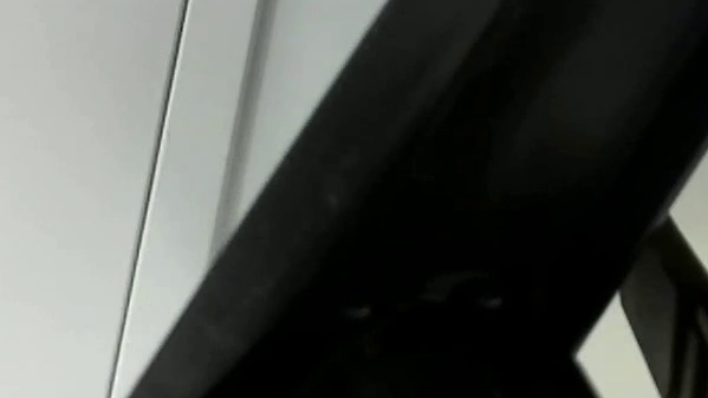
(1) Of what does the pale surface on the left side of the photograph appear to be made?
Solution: It appears to be made of a smooth, rigid material, although the exact material cannot be determined.
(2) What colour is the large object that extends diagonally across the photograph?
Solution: The large diagonal object is black.
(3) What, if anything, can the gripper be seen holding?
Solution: Nothing that can be seen
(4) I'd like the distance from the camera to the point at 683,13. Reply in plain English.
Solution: Its depth is about 12.4 centimetres.
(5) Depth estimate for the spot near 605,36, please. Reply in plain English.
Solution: Somewhere near 12.3 centimetres.
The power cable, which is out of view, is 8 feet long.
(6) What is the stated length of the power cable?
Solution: The stated length of the power cable is 8 feet.
